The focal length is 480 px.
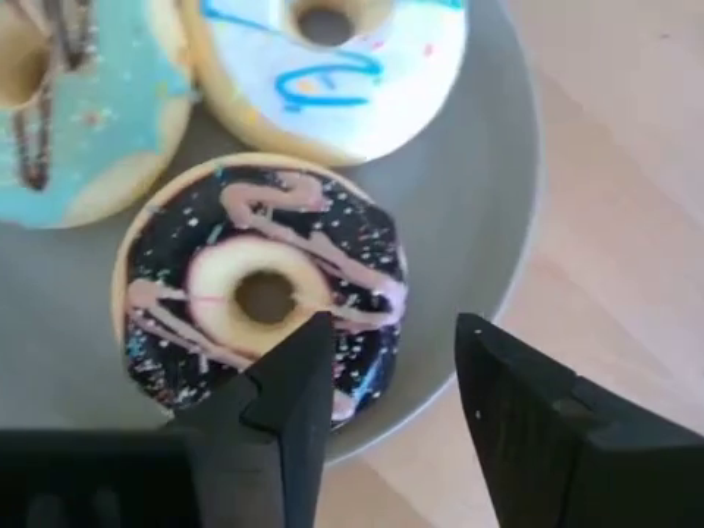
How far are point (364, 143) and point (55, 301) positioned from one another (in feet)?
0.346

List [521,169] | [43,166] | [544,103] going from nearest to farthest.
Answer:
[43,166] → [521,169] → [544,103]

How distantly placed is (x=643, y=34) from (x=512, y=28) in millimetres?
65

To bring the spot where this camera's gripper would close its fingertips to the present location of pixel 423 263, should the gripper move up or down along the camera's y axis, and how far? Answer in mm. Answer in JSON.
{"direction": "up", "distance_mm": 19}

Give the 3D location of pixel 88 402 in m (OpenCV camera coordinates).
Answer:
(-0.077, 0.041, 0.139)

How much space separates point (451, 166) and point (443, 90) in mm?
26

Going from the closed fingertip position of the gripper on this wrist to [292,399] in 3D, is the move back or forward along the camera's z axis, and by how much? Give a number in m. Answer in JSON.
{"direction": "back", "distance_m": 0.044}

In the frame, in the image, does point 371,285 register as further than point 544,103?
No

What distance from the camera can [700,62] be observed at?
0.168m

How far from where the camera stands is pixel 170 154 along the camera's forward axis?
0.128 metres

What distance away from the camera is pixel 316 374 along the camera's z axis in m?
0.076

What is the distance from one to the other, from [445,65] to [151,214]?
0.089 m

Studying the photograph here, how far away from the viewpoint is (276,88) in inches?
4.93

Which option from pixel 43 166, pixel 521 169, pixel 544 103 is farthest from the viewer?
pixel 544 103

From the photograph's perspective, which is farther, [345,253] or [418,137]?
[418,137]

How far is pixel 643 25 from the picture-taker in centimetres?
16.7

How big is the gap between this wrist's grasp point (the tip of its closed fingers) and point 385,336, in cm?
1.7

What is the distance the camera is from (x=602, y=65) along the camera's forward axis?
0.542 feet

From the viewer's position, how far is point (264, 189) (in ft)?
0.406

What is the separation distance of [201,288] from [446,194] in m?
0.080

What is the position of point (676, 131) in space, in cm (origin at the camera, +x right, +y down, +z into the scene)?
(11.6, -4.7, 16.7)

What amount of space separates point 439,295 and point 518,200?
3.7 cm

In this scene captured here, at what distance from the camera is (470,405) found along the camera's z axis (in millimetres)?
95

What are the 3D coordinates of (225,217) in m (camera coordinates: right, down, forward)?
(-0.033, -0.012, 0.123)

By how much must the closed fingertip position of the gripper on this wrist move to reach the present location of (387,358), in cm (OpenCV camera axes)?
(-0.2, 0.7, 1.8)

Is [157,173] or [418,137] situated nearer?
[157,173]

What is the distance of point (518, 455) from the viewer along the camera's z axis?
74 millimetres
